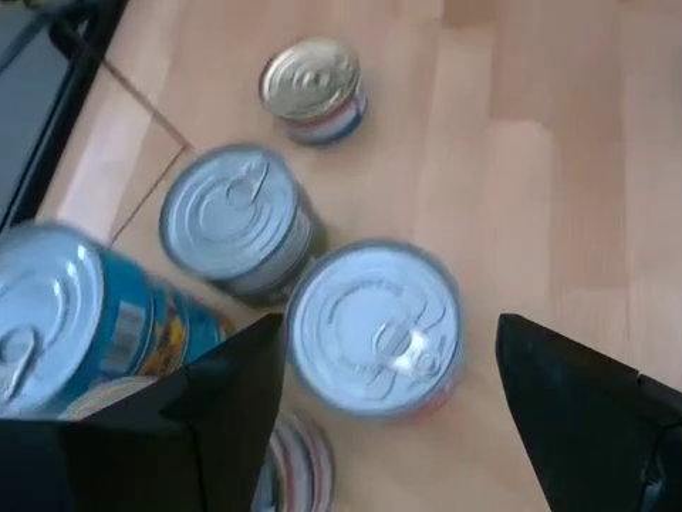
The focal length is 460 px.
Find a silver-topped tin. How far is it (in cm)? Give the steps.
Location: (374, 332)
Endpoints: (373, 415), (379, 241)
Apparent span = √((379 - 373)² + (415 - 241)²) = 174 px
Physical span ≈ 7.6 cm
Depth = focal length · physical span / apparent span = 460 · 7.6 / 174 = 20.1 cm
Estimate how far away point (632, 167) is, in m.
0.318
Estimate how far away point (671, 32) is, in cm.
34.9
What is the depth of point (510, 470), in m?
0.233
